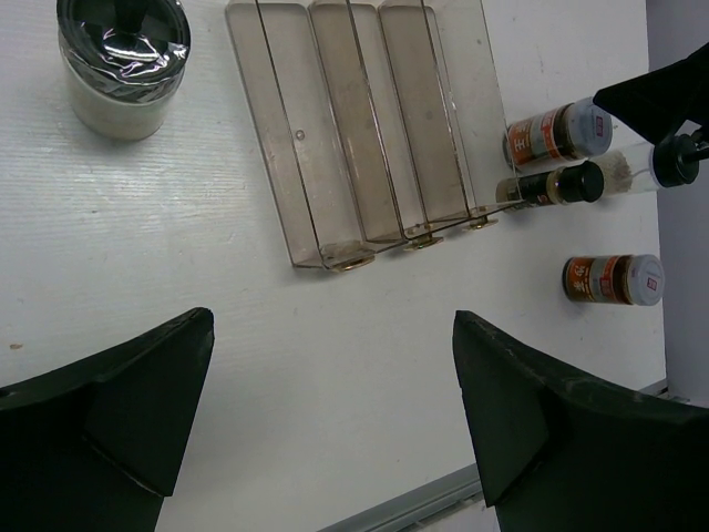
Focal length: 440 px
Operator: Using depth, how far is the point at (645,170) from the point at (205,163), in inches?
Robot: Around 20.5 in
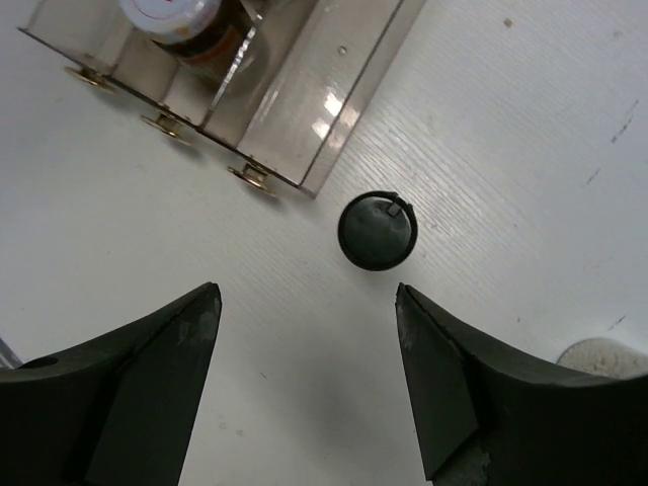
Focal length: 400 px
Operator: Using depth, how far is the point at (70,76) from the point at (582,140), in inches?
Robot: Around 16.7 in
